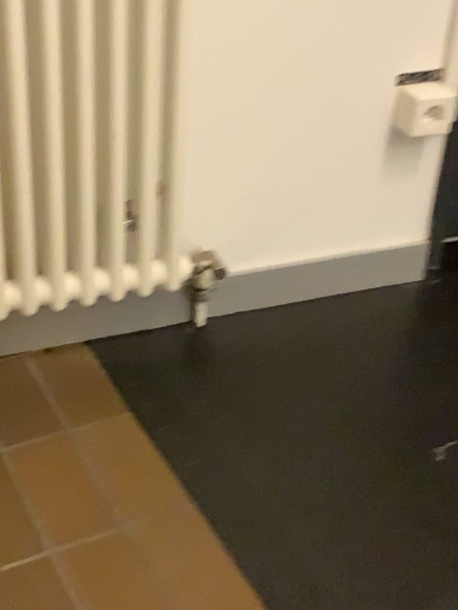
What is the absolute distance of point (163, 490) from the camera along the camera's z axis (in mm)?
1399

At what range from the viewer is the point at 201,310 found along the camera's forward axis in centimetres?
172

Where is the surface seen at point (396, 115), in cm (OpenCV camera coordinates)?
(27, -31, 168)

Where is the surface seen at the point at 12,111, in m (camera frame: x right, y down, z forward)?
(-0.30, -0.27, 1.37)

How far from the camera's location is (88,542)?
4.29 feet

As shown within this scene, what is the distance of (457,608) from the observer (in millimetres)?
1261

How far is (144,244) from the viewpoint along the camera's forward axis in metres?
1.52

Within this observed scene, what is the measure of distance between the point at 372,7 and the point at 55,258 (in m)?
0.62

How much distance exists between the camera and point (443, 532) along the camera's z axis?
137 centimetres

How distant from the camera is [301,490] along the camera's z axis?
142 centimetres

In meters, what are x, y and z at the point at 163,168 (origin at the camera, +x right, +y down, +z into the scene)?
(-0.10, -0.20, 1.50)

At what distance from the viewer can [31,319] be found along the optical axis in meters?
1.59

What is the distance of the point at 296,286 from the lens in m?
1.80
